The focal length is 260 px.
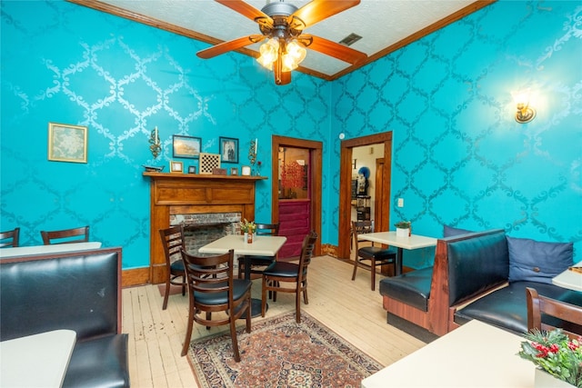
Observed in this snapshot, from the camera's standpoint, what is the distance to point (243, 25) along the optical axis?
3744 millimetres

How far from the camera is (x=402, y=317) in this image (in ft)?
8.39

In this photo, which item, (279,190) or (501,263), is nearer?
(501,263)

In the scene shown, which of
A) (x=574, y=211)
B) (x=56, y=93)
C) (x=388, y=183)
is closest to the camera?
(x=574, y=211)

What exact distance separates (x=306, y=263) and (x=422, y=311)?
3.77 feet

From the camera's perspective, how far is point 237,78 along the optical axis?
14.3 ft

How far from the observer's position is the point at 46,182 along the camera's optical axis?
3.15 m

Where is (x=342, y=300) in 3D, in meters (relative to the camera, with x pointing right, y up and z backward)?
(0.64, -1.32, -3.27)

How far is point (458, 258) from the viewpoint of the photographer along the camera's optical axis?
219cm

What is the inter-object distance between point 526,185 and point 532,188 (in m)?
0.05

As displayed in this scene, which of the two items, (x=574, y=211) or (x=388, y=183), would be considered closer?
(x=574, y=211)

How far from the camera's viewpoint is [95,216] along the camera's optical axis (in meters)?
3.41

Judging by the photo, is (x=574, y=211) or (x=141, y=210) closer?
(x=574, y=211)

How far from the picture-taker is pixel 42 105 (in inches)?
122

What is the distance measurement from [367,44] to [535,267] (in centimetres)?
367

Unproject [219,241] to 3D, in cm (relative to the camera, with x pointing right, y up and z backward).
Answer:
(-84, -55, -309)

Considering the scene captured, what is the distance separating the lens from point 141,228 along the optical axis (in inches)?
145

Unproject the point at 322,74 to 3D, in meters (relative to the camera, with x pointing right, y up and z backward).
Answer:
(0.62, 2.37, -5.25)

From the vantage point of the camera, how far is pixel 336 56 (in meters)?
2.34

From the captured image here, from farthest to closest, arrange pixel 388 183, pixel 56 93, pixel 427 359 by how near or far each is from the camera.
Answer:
pixel 388 183 > pixel 56 93 > pixel 427 359

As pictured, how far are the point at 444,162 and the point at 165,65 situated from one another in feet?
13.5

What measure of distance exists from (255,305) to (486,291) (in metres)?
2.32

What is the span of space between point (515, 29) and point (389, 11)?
139cm
